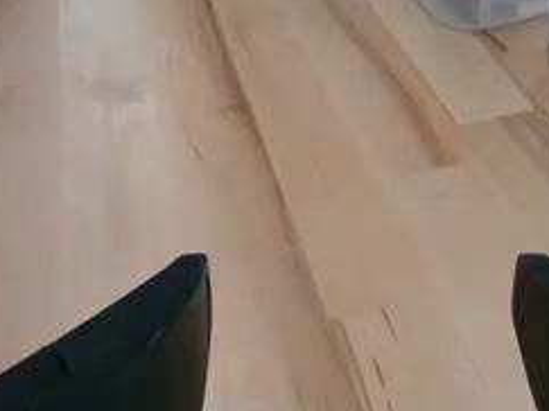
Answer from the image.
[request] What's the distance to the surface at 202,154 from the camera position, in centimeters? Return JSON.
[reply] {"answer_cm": 35.0}
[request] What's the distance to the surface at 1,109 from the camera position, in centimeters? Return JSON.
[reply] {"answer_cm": 38.7}
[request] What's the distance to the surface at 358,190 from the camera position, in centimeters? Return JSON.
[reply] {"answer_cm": 32.5}
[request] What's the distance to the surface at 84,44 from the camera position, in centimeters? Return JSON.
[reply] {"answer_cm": 42.8}
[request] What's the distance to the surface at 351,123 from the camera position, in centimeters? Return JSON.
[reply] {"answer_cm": 35.9}
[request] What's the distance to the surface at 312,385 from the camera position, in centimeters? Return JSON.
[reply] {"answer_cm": 25.8}
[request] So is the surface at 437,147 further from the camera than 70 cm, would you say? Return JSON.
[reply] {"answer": false}
